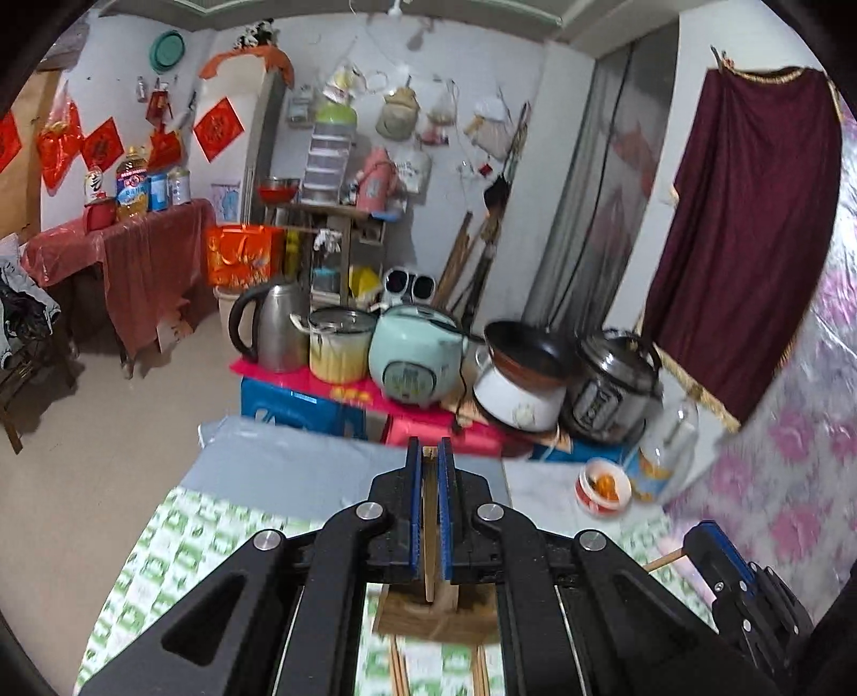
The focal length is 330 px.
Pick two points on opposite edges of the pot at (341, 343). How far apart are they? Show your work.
Physical span ≈ 18.2 cm
Edges: (324, 380), (336, 306)
Span in the image = √((336 - 324)² + (380 - 306)²) = 75 px
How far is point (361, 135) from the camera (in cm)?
165.3
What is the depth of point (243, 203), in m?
1.596
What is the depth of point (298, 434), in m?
0.612
